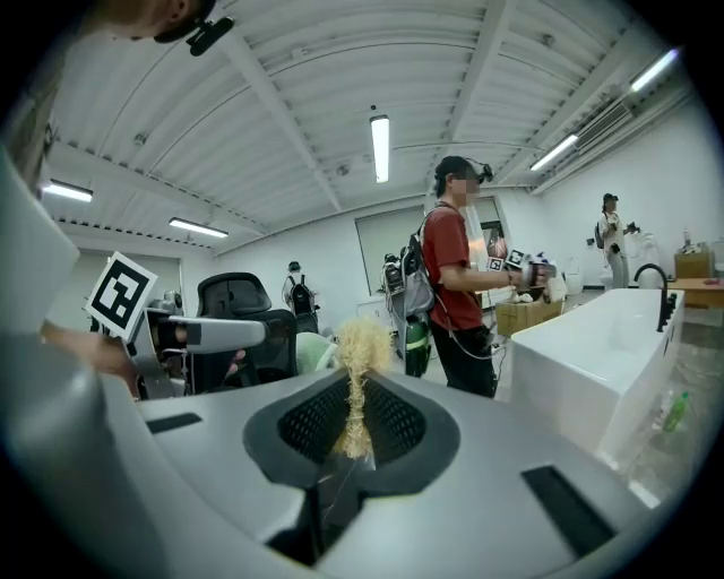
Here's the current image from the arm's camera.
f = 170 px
Are the camera and the point at (411, 347) more than 1.5m apart?
=> no
Compute the depth of the point at (372, 301) in camera coordinates. Give it in metres. Reply in plain English.
=> Measured from the camera, the point at (372, 301) is 3.0m away.
What's the range from the camera to the point at (279, 184) (metres)? Reply in plain English.
=> The depth of the point at (279, 184) is 2.4m.
Along the viewing direction, how far away is the point at (320, 293) (metres)? Reply in plain English.
=> The distance between the camera and the point at (320, 293) comes out to 3.6m.
Check whether the distance from the camera to the point at (257, 218) is below 1m.
=> no
What distance is the point at (509, 227) from the camera at (metres)? Reply in plain English.
=> The distance from the camera to the point at (509, 227) is 3.0m.
